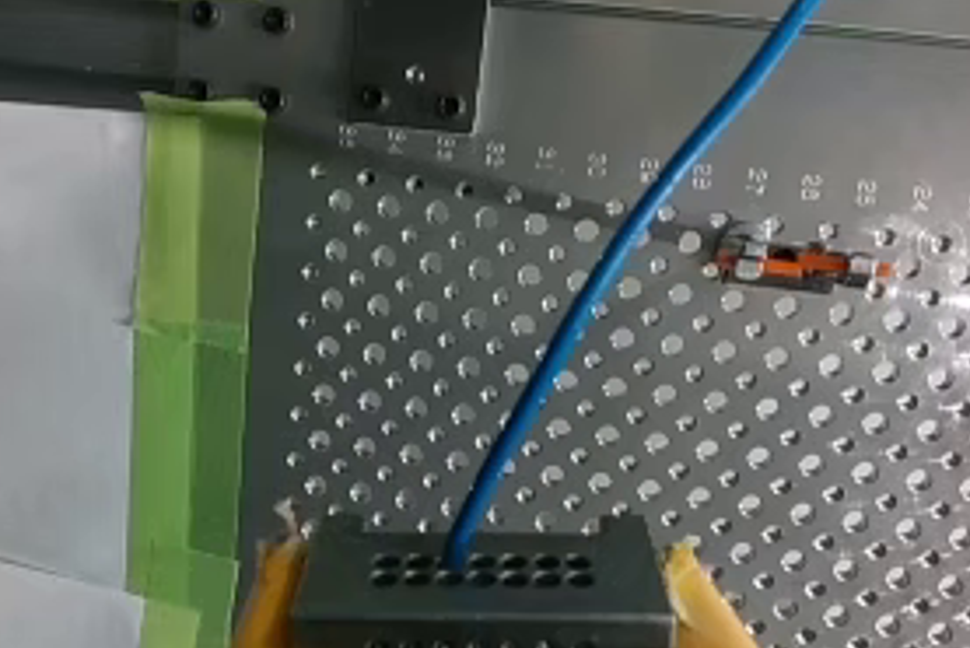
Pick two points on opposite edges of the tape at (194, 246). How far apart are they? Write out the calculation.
True span ~ 5.1 cm
Edge pixels: (132, 447), (244, 453)
Span in pixels = sqrt((244 - 132)**2 + (453 - 447)**2) = 112 px
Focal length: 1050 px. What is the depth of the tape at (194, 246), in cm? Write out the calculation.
Depth = focal length * true span / span in pixels = 1050 * 5.1 / 112 = 47.8 cm
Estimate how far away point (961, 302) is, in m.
0.396
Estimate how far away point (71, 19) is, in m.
0.435
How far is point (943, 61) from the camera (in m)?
0.381
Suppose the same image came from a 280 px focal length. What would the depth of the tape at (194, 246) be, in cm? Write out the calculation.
Depth = focal length * true span / span in pixels = 280 * 5.1 / 112 = 12.8 cm
